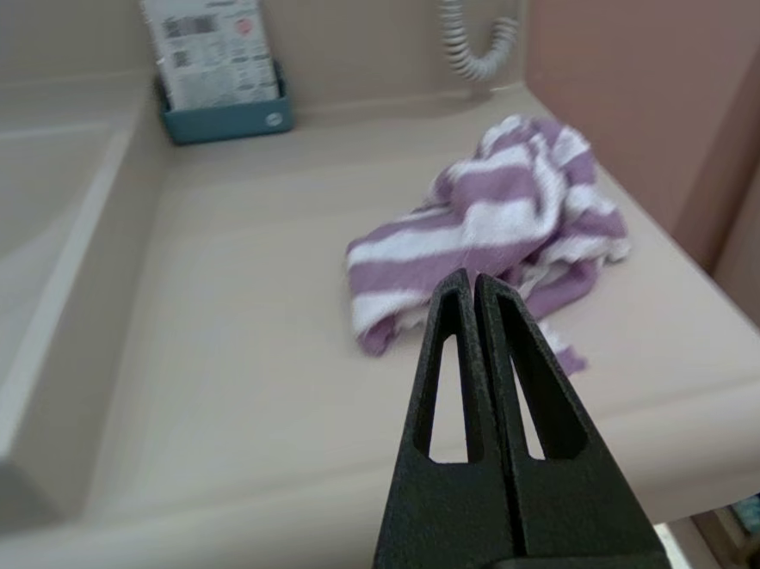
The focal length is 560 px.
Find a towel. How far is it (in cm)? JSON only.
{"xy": [486, 227], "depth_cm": 30.8}
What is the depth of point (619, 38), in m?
0.53
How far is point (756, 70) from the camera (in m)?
0.52
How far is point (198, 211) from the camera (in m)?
0.42
